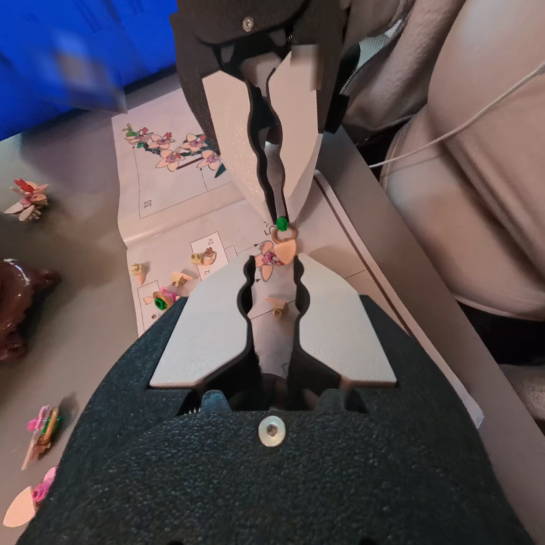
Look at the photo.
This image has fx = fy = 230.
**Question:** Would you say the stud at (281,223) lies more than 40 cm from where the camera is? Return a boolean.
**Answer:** false

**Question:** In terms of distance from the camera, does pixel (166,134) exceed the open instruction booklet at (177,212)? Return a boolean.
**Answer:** true

